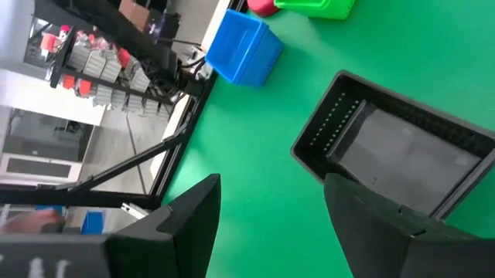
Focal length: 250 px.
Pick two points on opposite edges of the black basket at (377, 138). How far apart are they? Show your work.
Actual size ~ 15.6 cm
Edges: (311, 117), (474, 185)
Apparent size = sqrt((474 - 311)**2 + (185 - 117)**2) = 177 px
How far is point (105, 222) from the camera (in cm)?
397.1
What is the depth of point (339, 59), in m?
0.356
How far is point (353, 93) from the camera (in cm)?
28.9
